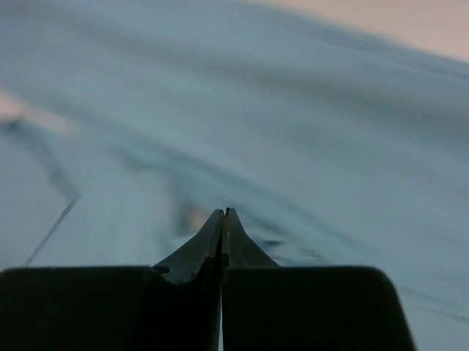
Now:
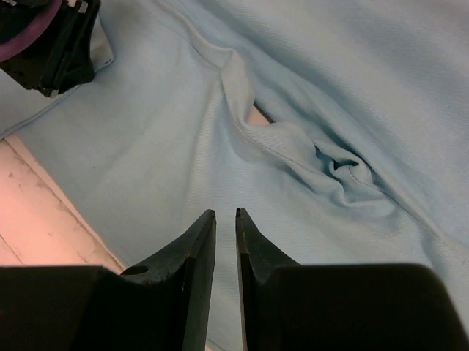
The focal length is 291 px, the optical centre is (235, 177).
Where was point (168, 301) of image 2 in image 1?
on the gripper
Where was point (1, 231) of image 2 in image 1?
out of view
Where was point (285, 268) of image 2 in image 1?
on the gripper
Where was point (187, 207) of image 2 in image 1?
hidden
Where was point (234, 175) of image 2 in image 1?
hidden
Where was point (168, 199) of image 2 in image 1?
hidden
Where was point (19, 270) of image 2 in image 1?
on the gripper
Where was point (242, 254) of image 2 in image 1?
on the gripper
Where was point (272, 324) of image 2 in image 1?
on the gripper
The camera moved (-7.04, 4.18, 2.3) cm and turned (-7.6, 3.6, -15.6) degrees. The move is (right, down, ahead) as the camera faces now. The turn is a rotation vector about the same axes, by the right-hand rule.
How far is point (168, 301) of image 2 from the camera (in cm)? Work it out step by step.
Match in image 1: it moves with the camera, so can't triangulate
Depth ≈ 5.1 cm
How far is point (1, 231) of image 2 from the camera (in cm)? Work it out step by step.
Match in image 1: out of view, so can't triangulate
Depth ≈ 37.1 cm
